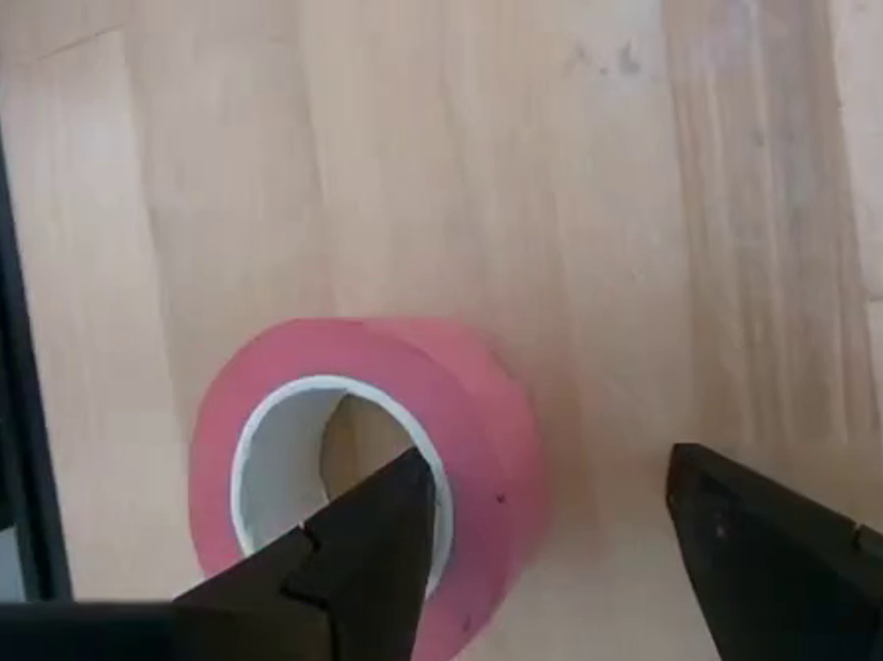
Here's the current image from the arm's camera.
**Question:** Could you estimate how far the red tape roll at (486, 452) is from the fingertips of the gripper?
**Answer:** 1.6 cm.

